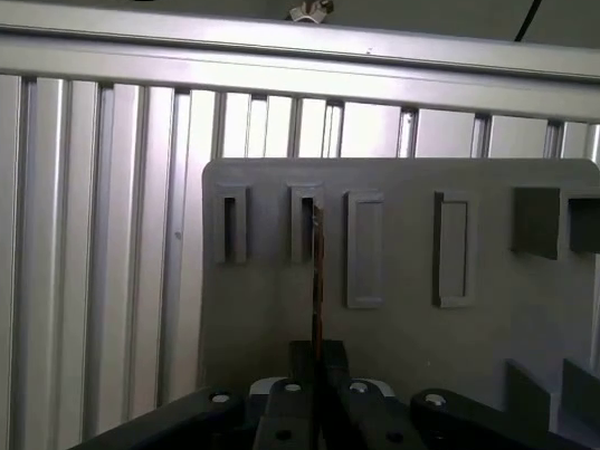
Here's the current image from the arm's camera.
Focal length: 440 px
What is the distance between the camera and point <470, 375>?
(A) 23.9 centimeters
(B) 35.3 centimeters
A

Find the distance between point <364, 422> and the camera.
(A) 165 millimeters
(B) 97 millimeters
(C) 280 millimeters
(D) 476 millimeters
B

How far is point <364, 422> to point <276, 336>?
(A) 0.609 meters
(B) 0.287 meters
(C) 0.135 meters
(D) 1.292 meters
C

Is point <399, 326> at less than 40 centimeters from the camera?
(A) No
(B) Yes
B

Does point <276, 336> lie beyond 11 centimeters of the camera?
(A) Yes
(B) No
A

